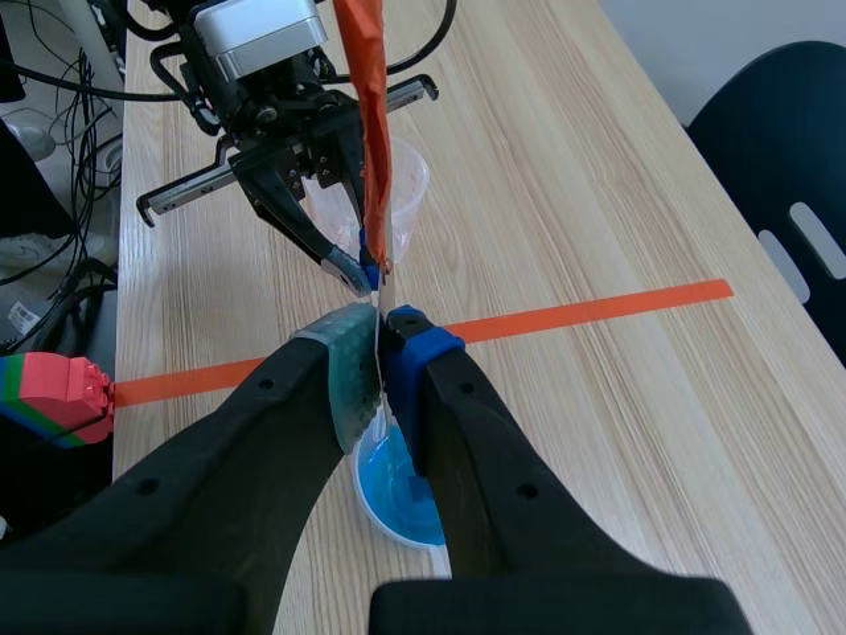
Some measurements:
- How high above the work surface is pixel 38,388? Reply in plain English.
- Its height is 5.1 centimetres.
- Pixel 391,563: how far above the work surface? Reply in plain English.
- It's 0.0 centimetres up.
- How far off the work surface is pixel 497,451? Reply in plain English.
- Its height is 31.7 centimetres.
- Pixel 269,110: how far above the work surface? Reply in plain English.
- It's 20.0 centimetres up.
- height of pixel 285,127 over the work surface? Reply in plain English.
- Its height is 18.9 centimetres.
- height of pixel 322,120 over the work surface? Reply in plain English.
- It's 19.5 centimetres up.
